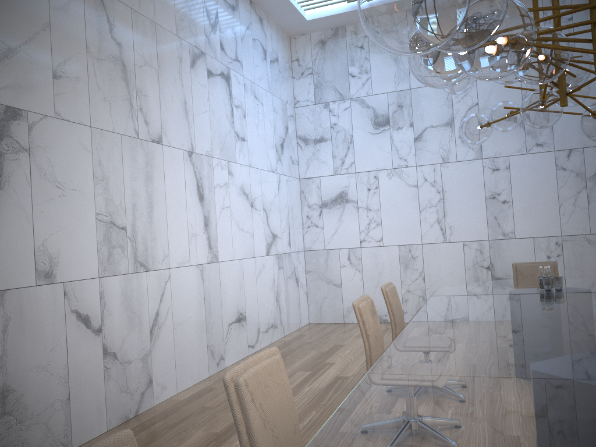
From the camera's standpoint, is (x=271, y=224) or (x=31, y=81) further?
(x=271, y=224)

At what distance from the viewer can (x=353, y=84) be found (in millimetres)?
8634

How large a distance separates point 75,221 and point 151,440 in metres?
1.79

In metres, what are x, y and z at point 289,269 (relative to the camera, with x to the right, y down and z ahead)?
(-0.13, 0.73, 8.22)

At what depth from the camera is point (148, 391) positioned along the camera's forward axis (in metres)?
4.72

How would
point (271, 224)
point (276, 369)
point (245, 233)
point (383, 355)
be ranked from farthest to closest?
point (271, 224), point (245, 233), point (383, 355), point (276, 369)

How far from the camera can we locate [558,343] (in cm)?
265

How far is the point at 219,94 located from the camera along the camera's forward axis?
644cm

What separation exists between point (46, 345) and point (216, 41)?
4280 millimetres

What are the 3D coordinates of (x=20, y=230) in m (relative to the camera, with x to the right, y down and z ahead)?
(-1.91, 0.05, 3.56)

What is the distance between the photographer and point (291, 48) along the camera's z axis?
9031 millimetres

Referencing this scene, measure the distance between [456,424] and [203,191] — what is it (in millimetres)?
4646

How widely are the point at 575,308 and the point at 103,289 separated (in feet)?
11.9

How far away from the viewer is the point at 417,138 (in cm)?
826

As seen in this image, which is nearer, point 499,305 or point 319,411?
point 499,305

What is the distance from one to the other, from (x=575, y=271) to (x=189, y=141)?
5734 mm

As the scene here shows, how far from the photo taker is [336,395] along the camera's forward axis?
4747 millimetres

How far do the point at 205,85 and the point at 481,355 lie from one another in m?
4.70

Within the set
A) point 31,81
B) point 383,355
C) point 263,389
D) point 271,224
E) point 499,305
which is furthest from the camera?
point 271,224

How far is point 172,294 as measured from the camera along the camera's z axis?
5185 millimetres

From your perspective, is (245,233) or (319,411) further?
(245,233)

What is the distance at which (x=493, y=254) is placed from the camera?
7.85m

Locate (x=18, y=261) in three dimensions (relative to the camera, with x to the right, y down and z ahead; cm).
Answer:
(-191, 26, 353)
